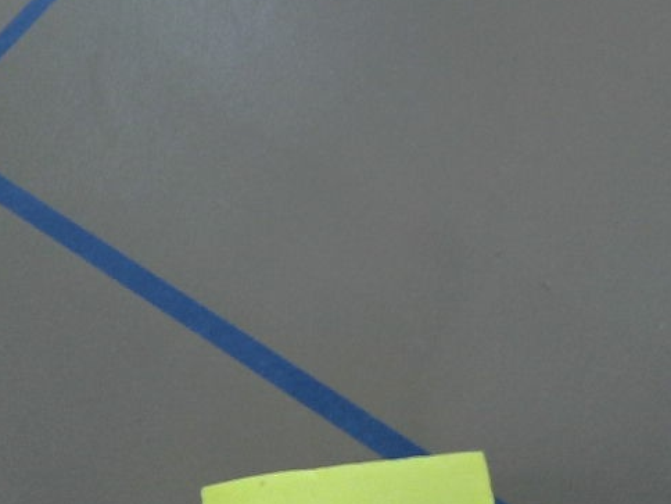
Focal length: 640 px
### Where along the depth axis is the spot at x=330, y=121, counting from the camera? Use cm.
27.4 cm or so.

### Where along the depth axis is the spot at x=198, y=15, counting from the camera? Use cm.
29.7 cm or so.

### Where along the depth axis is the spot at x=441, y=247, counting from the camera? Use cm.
25.1 cm or so.

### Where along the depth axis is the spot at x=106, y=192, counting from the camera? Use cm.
26.4 cm or so.

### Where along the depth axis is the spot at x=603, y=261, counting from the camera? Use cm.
24.7 cm or so.

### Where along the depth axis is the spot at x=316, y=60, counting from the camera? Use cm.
28.6 cm or so.

